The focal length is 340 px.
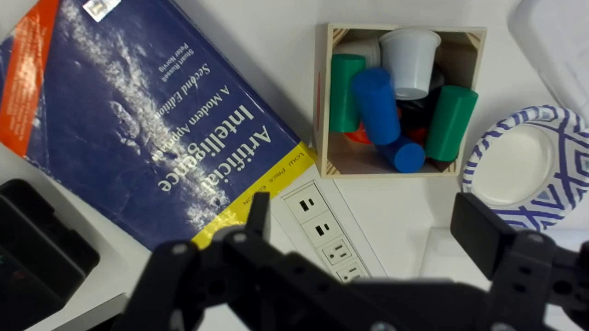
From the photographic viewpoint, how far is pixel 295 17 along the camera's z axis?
30.9cm

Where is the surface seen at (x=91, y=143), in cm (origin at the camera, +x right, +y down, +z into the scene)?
(-17.3, -2.0, 28.4)

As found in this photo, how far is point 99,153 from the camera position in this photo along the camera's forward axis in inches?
11.32

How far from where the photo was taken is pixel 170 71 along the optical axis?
0.894ft

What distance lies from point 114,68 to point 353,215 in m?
0.28

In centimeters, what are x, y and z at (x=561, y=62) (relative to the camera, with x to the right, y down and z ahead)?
(27.3, -10.9, 35.0)

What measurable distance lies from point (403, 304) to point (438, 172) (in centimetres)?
25.7

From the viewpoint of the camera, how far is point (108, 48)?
261 mm

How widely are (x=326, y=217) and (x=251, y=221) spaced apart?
10.56 inches

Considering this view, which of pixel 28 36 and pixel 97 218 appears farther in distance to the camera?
pixel 97 218

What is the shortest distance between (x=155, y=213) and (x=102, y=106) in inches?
4.00

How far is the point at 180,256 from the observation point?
0.10 m

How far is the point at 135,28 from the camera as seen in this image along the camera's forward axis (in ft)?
0.85

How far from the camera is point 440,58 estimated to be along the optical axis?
326mm

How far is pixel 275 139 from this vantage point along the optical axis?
0.986ft

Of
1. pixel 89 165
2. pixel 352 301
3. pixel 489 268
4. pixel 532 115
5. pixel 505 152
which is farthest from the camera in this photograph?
pixel 505 152

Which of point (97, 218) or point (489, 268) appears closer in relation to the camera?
point (489, 268)

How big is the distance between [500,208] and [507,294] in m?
0.38

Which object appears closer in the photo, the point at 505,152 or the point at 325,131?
the point at 325,131

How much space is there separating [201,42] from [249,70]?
0.202ft

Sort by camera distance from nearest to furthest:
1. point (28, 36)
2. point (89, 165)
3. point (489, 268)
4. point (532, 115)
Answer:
1. point (489, 268)
2. point (28, 36)
3. point (89, 165)
4. point (532, 115)

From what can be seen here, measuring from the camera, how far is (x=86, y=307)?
38.4cm

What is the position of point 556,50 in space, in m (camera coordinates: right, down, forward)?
(0.264, -0.119, 0.345)
